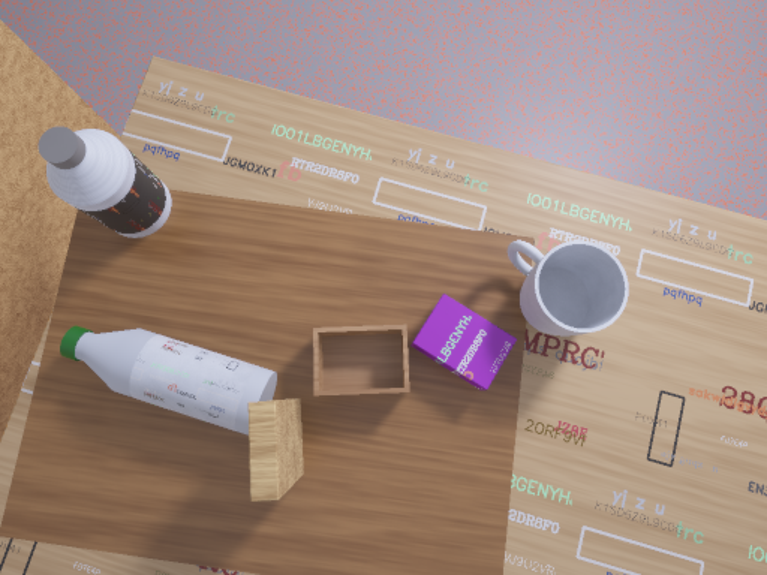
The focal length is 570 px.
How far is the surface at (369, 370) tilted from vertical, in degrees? 90°
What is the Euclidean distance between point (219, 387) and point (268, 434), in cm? 10 centimeters
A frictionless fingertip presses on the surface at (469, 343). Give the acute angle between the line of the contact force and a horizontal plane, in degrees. 90°
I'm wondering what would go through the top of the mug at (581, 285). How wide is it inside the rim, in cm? 7 centimeters
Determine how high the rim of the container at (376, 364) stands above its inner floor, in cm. 4 centimeters
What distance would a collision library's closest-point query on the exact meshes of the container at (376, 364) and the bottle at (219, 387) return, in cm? 4 centimeters
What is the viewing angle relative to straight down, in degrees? 10°
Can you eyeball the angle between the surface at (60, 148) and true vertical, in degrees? 90°
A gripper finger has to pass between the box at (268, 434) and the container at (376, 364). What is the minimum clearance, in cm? 2 centimeters
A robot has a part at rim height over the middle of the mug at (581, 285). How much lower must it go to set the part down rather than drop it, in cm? 7 centimeters
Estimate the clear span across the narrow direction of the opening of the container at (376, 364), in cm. 5 centimeters
